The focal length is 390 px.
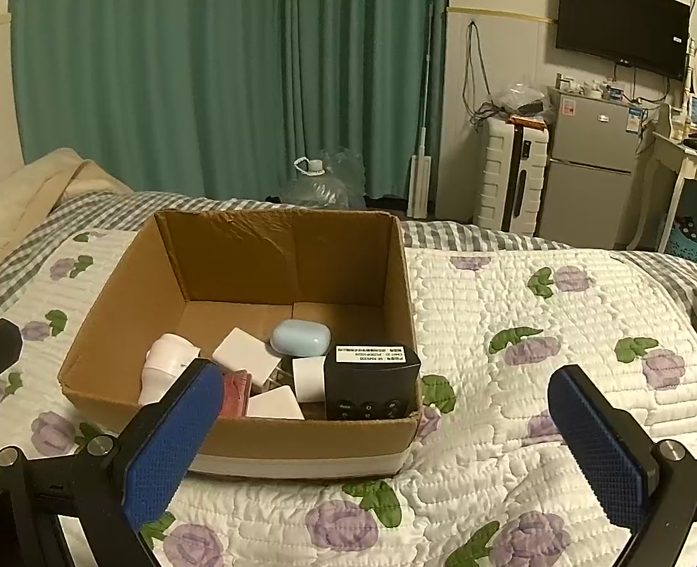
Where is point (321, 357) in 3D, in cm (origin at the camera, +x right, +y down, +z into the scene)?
(-2.2, 5.9, 30.8)

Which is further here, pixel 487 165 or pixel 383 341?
pixel 487 165

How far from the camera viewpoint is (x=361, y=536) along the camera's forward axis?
0.22m

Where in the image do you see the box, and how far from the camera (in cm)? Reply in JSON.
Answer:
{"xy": [285, 433], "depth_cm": 19.6}

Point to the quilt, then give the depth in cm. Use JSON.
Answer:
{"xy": [514, 458], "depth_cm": 23.0}

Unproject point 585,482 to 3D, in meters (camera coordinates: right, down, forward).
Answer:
(0.143, 0.129, 0.188)

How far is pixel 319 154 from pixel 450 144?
72.7 cm

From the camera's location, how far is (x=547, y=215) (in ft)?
5.13

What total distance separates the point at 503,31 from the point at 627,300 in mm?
1818

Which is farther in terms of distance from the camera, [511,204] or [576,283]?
[511,204]

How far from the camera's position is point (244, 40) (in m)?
1.61

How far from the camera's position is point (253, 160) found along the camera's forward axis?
197.2cm

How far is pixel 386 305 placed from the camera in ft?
1.19

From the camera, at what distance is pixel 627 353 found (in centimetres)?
26.2

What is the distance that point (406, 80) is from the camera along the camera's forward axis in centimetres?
190.0

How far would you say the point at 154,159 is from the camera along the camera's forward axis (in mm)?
1312

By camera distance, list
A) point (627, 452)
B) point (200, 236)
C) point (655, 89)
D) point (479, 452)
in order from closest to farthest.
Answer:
point (627, 452) → point (479, 452) → point (200, 236) → point (655, 89)

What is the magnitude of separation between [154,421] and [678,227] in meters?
2.06

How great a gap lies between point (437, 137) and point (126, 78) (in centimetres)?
156.4
